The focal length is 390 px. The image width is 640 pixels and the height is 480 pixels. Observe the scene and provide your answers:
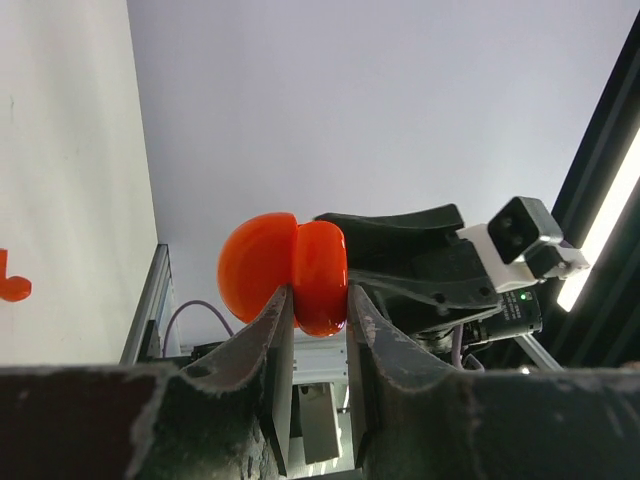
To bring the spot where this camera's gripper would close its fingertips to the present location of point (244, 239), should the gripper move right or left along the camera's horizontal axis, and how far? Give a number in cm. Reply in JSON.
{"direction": "left", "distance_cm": 2.8}

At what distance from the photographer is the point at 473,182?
2.827ft

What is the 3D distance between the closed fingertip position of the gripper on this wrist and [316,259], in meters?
0.019

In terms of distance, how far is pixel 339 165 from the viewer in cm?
77.7

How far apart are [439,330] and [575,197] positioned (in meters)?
2.478

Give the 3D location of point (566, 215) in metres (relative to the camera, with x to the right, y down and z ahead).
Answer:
(1.472, -0.145, 2.369)

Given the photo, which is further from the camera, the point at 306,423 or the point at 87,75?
the point at 306,423

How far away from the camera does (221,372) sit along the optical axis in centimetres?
7.1

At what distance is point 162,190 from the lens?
0.726 metres

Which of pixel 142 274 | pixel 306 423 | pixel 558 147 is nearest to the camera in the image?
pixel 142 274

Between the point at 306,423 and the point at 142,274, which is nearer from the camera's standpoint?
the point at 142,274

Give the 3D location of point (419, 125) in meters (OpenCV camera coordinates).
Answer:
(0.184, -0.225, 0.770)

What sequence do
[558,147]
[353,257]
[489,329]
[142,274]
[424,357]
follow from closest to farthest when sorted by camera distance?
[424,357] < [353,257] < [489,329] < [142,274] < [558,147]

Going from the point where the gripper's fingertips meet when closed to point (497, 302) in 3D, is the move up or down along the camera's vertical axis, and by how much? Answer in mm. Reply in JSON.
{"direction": "down", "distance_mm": 24}

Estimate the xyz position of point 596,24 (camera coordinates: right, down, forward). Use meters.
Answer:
(0.520, -0.413, 0.742)

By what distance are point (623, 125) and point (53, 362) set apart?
2.690m

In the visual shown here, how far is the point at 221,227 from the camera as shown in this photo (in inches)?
31.16

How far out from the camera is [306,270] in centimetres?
13.4

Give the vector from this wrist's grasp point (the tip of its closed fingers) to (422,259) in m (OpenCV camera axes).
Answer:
(0.077, -0.003, 0.155)

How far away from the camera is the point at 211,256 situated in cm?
82.0

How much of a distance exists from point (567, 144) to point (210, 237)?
2.649 ft

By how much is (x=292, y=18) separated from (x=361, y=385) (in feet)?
2.176

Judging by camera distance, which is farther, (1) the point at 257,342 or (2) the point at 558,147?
(2) the point at 558,147

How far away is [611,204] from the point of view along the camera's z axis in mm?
1993

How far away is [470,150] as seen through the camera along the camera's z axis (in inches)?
32.30

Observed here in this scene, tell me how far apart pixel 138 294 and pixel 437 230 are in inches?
17.84

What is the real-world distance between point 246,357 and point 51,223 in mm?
293
